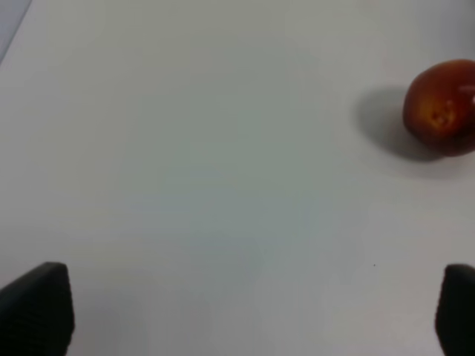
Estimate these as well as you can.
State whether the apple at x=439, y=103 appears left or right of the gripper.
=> Right.
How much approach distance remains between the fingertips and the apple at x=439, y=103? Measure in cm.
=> 24 cm.
